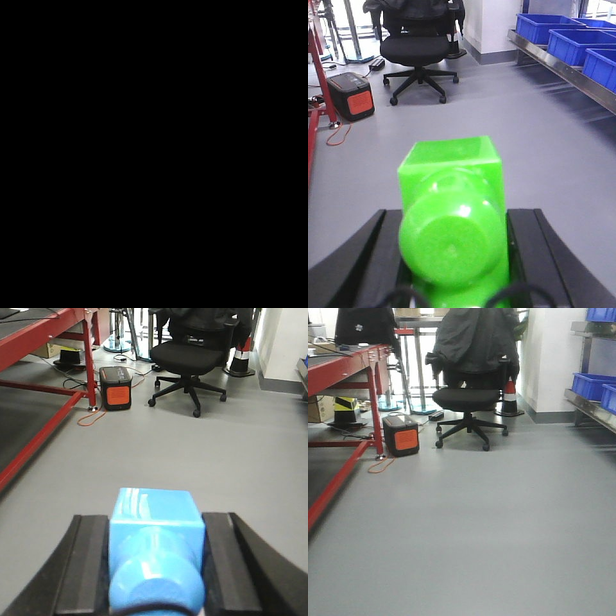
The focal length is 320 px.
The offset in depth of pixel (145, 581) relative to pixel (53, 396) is -247.0 centimeters.
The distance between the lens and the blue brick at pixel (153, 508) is 10.4 centimeters.
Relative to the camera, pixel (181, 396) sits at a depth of 264.8 centimeters.
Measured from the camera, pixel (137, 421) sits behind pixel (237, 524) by 220.4 centimeters.
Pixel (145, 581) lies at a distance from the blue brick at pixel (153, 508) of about 2.6 centimeters.
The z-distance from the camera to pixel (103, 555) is 9.3 centimeters.
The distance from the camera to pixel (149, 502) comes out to 10.7 centimeters.
